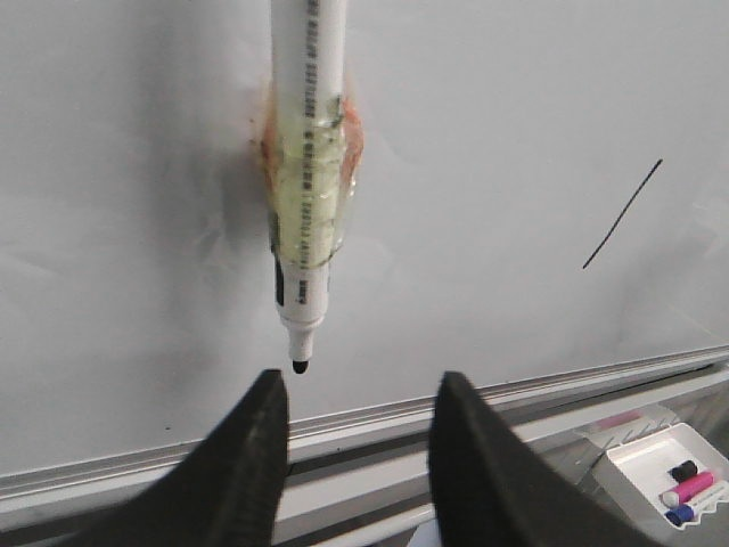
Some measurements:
the spot at pixel (424, 506) or the spot at pixel (477, 376) nearer to camera
=> the spot at pixel (477, 376)
How far off is the spot at pixel (424, 506) from the spot at pixel (499, 51)?
=> roughly 28.0cm
Quick one: depth of the spot at pixel (499, 51)?
=> roughly 17.5cm
I'm checking: the spot at pixel (653, 487) further than 100cm from the camera? Write 1 for yes and 0 for no.
=> 0
Can you measure the spot at pixel (633, 215) to the spot at pixel (229, 233)?
=> roughly 21.7cm
